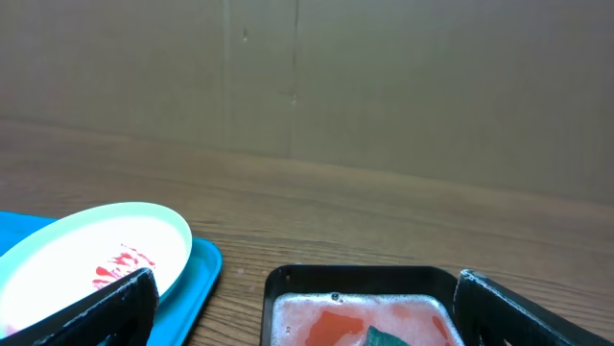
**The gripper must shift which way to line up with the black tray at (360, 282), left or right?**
right

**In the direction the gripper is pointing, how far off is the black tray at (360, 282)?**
about 16.8 centimeters

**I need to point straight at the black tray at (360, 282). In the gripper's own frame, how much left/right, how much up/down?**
right 5.5 centimeters, down 16.1 centimeters

